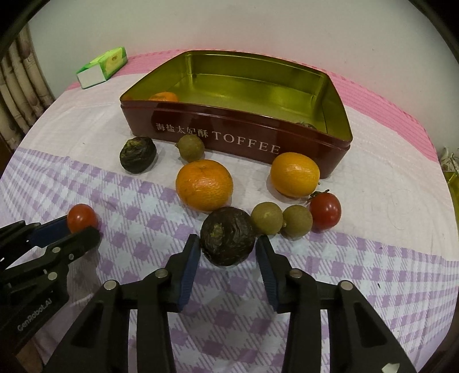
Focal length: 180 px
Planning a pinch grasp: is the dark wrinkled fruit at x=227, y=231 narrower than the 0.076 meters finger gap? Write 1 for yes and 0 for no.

1

